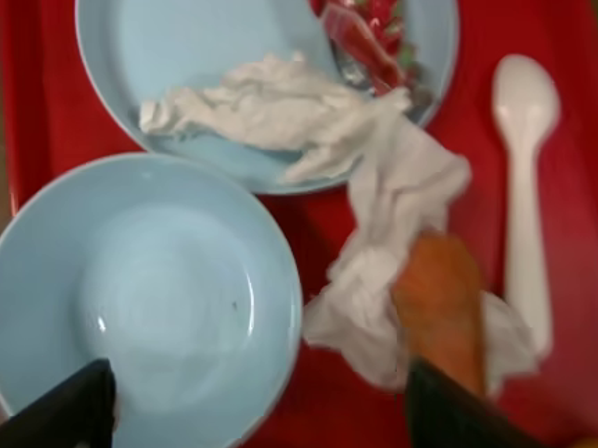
<question>The carrot at pixel [437, 305] is how far from the red tray at pixel [597, 250]?</question>
<answer>Somewhere around 11.2 cm.</answer>
<question>The carrot at pixel [437, 305] — depth?</question>
<answer>The depth is 19.0 cm.</answer>
<question>In the actual world, the light blue plate at pixel [181, 42] is how far from the pale blue bowl at pixel [139, 305]?</question>
<answer>Somewhere around 13.5 cm.</answer>
<question>Which has the larger depth value, the surface at [318, 75] or the red tray at pixel [597, 250]?</question>
<answer>The red tray at pixel [597, 250] is the farther one.</answer>
<question>How far does the camera sit from the light blue plate at pixel [181, 42]?</question>
<answer>Approximately 22.8 cm.</answer>
<question>I want to know how far the pale blue bowl at pixel [139, 305] is from the camera.</question>
<answer>20.7 cm, roughly.</answer>
<question>how far apart the surface at [171, 389] and the surface at [49, 318]</question>
<answer>Approximately 6.2 cm.</answer>
